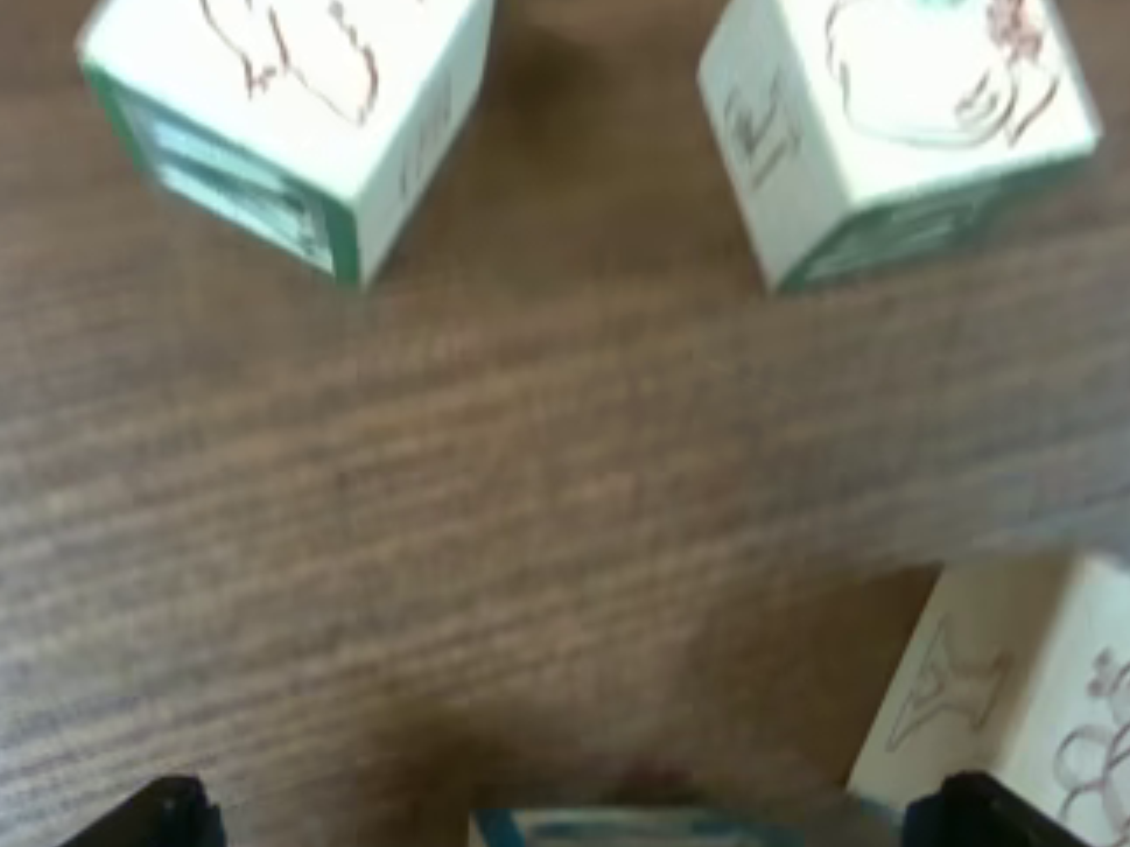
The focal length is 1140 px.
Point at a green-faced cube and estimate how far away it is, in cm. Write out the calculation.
Location: (886, 75)
Endpoints: (717, 140), (1058, 23)
Span in pixels = sqrt((1058 - 717)^2 + (140 - 23)^2) = 361 px
Physical span ≈ 3.9 cm
Distance from the camera = focal length * physical span / span in pixels = 1140 * 3.9 / 361 = 12.3 cm
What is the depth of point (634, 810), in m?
0.130
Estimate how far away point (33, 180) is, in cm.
13.2
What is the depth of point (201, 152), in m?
0.114
